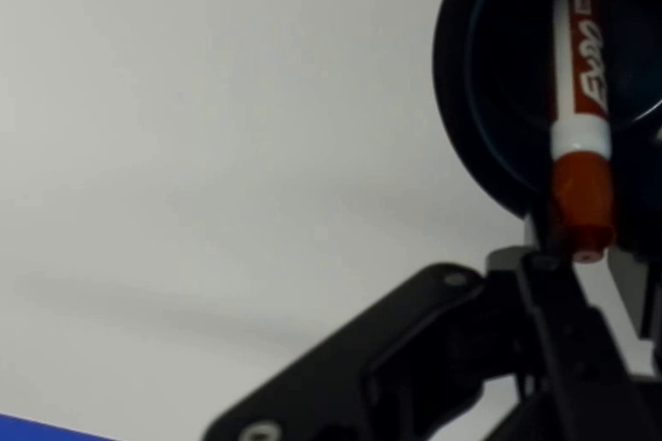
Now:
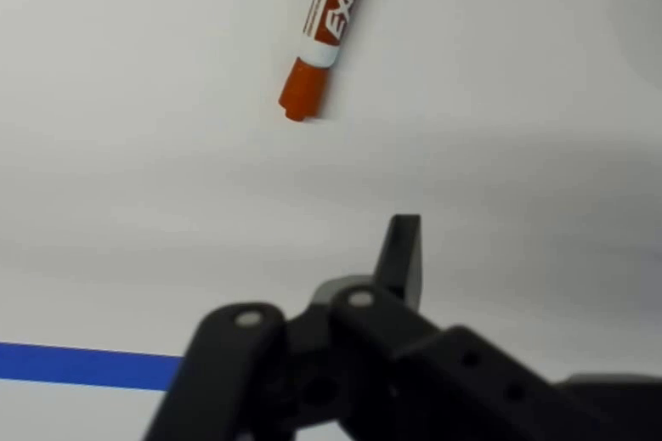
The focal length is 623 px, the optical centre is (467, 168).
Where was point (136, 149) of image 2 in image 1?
out of view
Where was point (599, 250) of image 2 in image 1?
hidden
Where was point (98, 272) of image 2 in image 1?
out of view
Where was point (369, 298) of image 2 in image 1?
on the gripper
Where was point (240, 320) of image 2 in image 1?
on the gripper
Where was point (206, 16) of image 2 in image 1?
out of view
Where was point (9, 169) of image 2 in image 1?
out of view
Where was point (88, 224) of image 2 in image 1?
out of view
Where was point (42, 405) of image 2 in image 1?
out of view
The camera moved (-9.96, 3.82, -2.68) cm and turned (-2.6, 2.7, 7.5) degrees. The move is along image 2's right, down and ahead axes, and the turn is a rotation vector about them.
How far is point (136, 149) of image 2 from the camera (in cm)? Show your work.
In image 1: out of view, so can't triangulate
Estimated depth ≈ 29.7 cm
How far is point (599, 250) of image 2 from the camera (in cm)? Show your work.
In image 1: hidden, so can't triangulate
Estimated depth ≈ 32.7 cm
